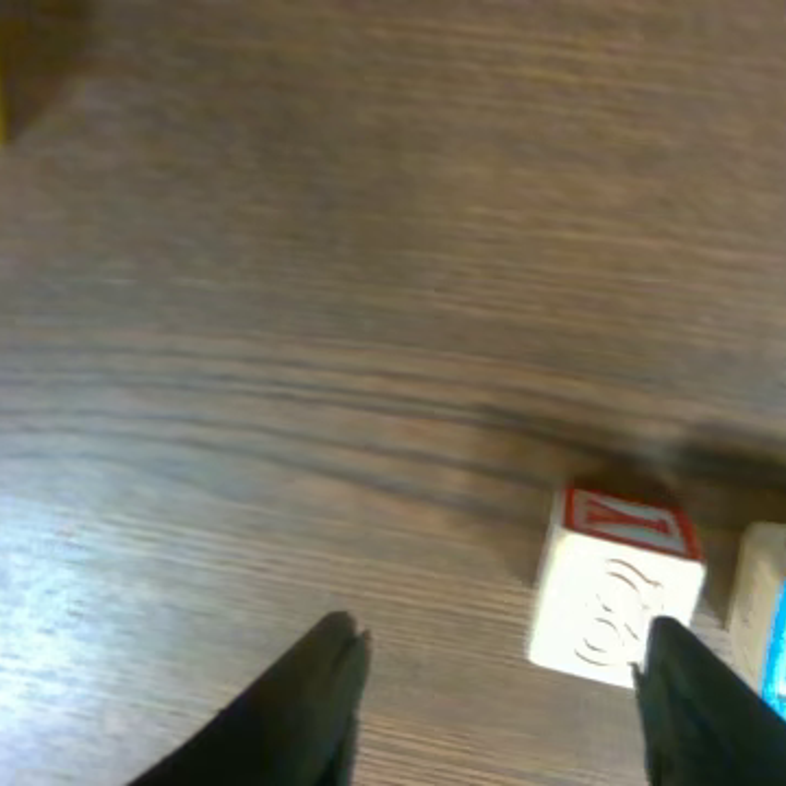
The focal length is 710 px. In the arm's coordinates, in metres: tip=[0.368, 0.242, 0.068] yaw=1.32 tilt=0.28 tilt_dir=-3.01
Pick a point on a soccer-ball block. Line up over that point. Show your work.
Soccer-ball block: at (623, 564)
Going straight down, the gripper lands at: (532, 483)
Offset right in the image ≈ 0.019 m
Offset up in the image ≈ -0.007 m
Image right, in the arm's axes = (cos(yaw), sin(yaw)) = (cos(1.32), sin(1.32)) = (0.248, 0.969)
Image up, in the arm's axes = (-sin(yaw), cos(yaw)) = (-0.969, 0.248)
Move = offset right × image right + offset up × image up = 0.019 × (0.248, 0.969) + (-0.007) × (-0.969, 0.248) = (0.011, 0.017) m
Goal = tip + move = (0.368, 0.242) + (0.011, 0.017) = (0.379, 0.259) m
Length of the move = √(0.011² + 0.017²) = 0.02025 m
Already lined up (within 0.02 m)? 0.02025 ≥ 0.02, so no
